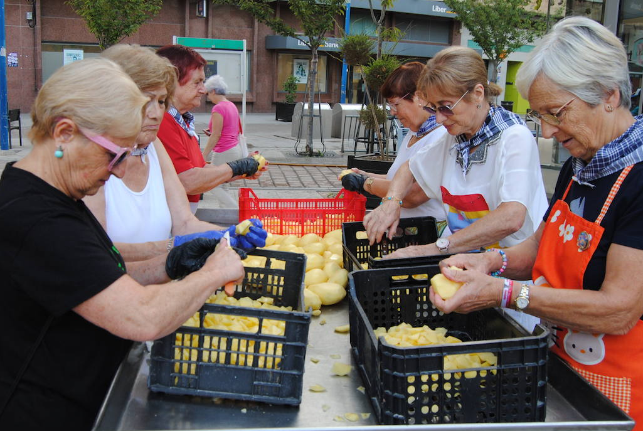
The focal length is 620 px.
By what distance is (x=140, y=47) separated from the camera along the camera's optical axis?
2.77 meters

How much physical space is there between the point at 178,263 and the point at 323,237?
62.7 inches

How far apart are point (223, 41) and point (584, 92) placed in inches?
474

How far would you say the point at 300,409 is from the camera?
1818 mm

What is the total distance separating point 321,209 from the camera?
12.2 feet

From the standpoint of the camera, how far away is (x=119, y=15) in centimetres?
1821

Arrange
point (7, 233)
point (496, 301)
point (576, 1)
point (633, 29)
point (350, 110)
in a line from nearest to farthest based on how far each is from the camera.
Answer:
point (7, 233)
point (496, 301)
point (633, 29)
point (576, 1)
point (350, 110)

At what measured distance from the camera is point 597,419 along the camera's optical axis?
180 centimetres

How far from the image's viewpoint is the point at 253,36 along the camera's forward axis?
28.0 metres

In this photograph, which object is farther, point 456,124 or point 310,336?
point 456,124

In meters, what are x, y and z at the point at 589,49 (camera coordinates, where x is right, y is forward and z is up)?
(0.83, 1.96, 0.52)

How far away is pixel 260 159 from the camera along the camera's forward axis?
3958mm

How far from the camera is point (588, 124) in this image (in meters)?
2.00

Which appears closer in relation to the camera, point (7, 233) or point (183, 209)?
point (7, 233)

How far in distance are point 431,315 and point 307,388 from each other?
0.66 metres

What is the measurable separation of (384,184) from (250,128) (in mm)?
19463

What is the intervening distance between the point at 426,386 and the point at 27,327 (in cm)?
111

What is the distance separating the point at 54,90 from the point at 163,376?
2.85 ft

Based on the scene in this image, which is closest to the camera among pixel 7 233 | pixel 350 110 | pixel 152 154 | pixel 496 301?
pixel 7 233

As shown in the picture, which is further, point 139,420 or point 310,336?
point 310,336

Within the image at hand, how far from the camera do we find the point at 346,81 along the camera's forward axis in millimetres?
28975

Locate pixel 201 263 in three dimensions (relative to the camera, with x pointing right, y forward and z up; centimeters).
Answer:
(-42, 212, -17)

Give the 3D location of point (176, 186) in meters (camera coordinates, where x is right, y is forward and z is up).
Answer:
(-0.72, 3.03, 0.15)
